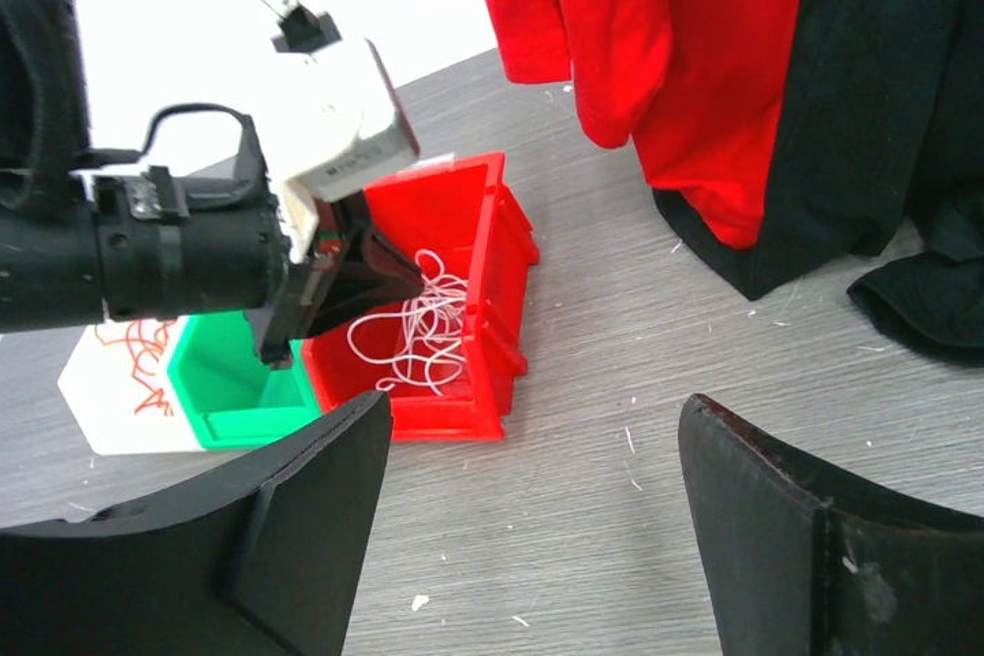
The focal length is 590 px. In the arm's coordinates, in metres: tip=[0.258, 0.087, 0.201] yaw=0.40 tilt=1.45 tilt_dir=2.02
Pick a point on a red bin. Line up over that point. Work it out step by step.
Red bin: pixel (442, 208)
Where the gripper would land: (679, 558)
Offset right in the image ≈ -0.129 m
Offset up in the image ≈ 0.241 m
Image right, in the arm's axes = (cos(yaw), sin(yaw)) = (cos(0.40), sin(0.40)) = (0.921, 0.389)
Image up, in the arm's axes = (-sin(yaw), cos(yaw)) = (-0.389, 0.921)
Move = offset right × image right + offset up × image up = -0.129 × (0.921, 0.389) + 0.241 × (-0.389, 0.921) = (-0.213, 0.172) m
New position = tip + move = (0.258, 0.087) + (-0.213, 0.172) = (0.045, 0.259) m
Length of the move = √((-0.213)² + 0.172²) = 0.274 m
Lined up to begin with (within 0.02 m)? 0.274 ≥ 0.02, so no
